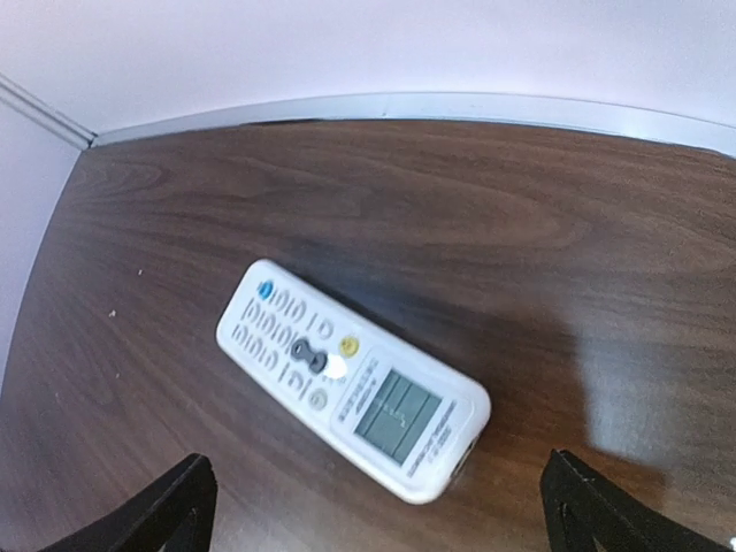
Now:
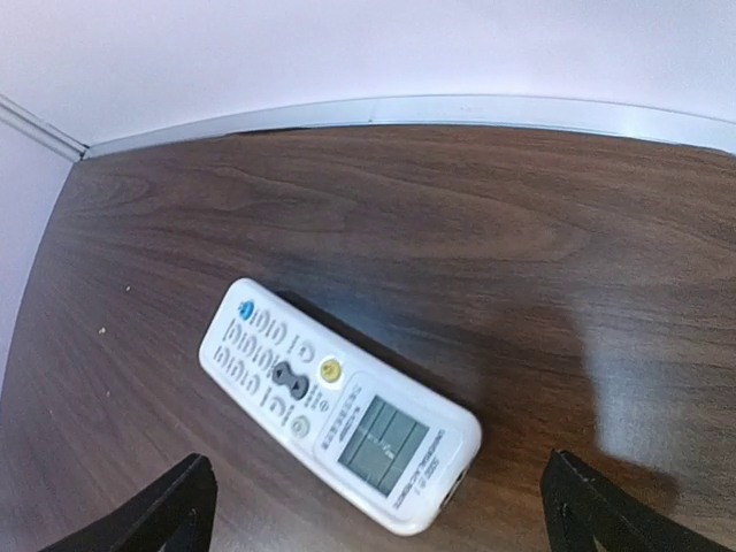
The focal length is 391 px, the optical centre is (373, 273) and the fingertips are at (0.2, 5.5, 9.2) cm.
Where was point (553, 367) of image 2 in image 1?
[555, 347]
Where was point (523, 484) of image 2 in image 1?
[528, 457]
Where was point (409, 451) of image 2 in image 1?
[423, 421]
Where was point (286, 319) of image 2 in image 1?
[306, 298]
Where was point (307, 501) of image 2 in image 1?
[319, 475]
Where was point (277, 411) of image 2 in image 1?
[295, 385]
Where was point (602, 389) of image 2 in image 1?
[601, 367]
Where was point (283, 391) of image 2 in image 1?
[301, 366]
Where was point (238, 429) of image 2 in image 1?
[252, 407]
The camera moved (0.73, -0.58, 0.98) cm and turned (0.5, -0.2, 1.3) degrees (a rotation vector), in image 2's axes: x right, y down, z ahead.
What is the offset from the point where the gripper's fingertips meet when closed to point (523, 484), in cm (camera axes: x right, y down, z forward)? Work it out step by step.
Same point in image 1: (528, 457)
Lens distortion: too large to triangulate
Depth ≈ 11.9 cm
Right of the camera ≈ 5.4 cm
Down from the camera ≈ 7.6 cm
Offset = (right, down, depth) − fingertips = (5.4, 7.6, 11.9) − (0.2, 5.5, 9.2) = (5.2, 2.1, 2.7) cm
Between the fingers? no
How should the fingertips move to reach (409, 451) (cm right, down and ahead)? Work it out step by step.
Same point in image 1: (423, 421)
Lens distortion: too large to triangulate
Depth ≈ 11.8 cm
Right of the camera ≈ 1.2 cm
Down from the camera ≈ 5.8 cm
Offset = (right, down, depth) − fingertips = (1.2, 5.8, 11.8) − (0.2, 5.5, 9.2) = (1.0, 0.3, 2.6) cm
Between the fingers? no
